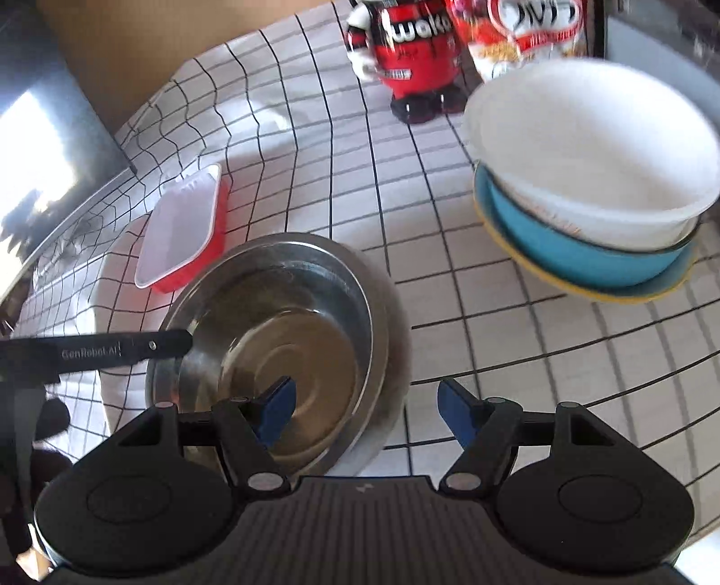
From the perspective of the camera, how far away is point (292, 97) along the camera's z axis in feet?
1.17

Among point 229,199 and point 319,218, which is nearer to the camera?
point 319,218

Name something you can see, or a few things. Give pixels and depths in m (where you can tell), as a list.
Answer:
- white bowl (585, 149)
- steel bowl (288, 342)
- blue bowl (576, 257): 0.129 m

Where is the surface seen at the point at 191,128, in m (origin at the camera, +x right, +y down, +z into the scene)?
(-0.246, -0.248, 0.375)

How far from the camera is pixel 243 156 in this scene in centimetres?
38.3

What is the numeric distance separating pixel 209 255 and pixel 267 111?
20.7 cm

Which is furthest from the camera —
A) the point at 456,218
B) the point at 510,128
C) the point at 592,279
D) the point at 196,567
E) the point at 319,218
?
the point at 319,218

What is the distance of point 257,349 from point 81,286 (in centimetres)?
35.2

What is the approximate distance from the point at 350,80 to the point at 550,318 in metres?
0.36

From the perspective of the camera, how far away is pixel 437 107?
34.2 cm

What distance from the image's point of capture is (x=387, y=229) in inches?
11.05

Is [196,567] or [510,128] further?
[510,128]

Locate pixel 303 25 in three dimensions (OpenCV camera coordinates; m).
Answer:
(-0.079, -0.353, 0.308)

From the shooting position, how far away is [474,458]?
64 millimetres

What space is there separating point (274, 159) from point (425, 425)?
0.37m

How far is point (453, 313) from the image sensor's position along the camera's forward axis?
0.23m

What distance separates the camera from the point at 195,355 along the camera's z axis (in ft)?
0.67

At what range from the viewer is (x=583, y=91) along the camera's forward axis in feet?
0.48
